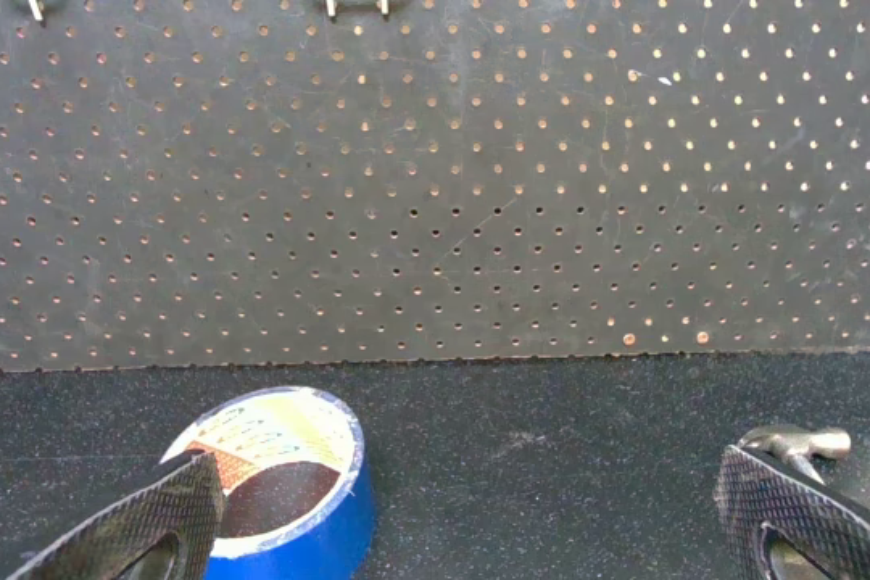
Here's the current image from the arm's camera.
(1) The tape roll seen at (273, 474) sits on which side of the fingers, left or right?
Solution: left
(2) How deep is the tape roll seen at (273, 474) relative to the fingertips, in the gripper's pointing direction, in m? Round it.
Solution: 0.13
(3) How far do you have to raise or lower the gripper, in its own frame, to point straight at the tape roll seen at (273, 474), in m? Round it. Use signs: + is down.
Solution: 0.15
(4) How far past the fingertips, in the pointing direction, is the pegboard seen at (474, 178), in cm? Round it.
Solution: 24
